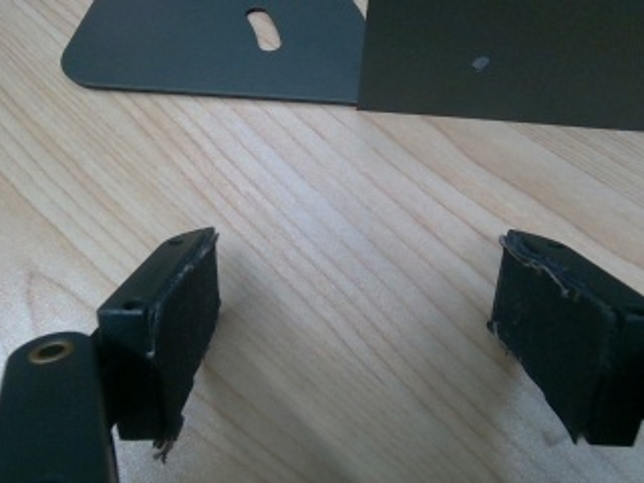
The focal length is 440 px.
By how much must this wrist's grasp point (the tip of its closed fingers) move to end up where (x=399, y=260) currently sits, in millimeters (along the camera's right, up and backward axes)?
(13, 1, -1)

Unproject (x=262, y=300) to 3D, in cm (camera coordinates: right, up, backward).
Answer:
(-1.5, -1.5, -10.8)

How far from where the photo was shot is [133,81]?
143mm

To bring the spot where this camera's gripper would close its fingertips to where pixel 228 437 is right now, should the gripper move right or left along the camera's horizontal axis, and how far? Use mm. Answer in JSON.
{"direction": "left", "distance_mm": 26}

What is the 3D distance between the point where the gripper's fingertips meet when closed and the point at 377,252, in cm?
0.9

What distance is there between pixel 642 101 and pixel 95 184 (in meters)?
0.163

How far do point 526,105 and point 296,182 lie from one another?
75 mm

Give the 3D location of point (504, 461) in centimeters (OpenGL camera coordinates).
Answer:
(3.8, -4.6, -9.1)

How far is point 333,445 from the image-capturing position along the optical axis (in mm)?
92

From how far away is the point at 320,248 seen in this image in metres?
0.115

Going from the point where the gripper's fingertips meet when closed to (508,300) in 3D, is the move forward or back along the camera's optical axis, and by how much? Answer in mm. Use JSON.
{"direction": "back", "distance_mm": 28}

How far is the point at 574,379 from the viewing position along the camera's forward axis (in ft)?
0.212

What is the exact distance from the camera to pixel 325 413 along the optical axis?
0.313 ft

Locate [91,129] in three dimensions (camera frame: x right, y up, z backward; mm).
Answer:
(-72, 35, -135)

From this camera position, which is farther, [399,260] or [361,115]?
[361,115]

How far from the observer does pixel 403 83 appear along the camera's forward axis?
0.131m

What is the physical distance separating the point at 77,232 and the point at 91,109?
47mm

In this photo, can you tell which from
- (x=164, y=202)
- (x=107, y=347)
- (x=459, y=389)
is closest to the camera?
(x=107, y=347)

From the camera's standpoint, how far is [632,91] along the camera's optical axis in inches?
5.05

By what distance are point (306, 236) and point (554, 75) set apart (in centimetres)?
8.5

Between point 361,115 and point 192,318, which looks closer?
point 192,318

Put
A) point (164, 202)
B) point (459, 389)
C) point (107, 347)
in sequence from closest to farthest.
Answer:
1. point (107, 347)
2. point (459, 389)
3. point (164, 202)

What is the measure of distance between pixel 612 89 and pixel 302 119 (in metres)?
0.092

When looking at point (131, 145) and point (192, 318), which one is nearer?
point (192, 318)

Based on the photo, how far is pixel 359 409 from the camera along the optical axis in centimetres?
9.6

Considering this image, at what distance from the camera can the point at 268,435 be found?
0.093m
